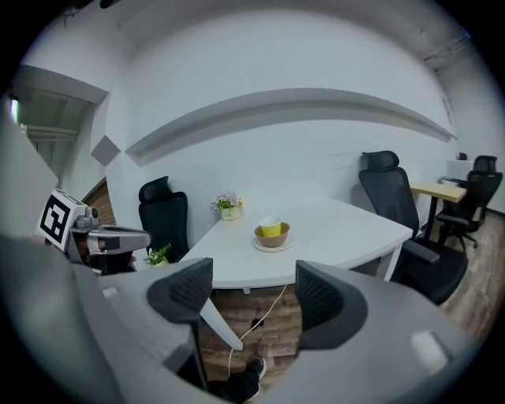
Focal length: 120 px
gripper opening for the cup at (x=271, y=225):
6.0 centimetres
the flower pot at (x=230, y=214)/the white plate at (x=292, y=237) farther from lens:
The flower pot
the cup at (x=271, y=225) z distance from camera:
36.7 centimetres
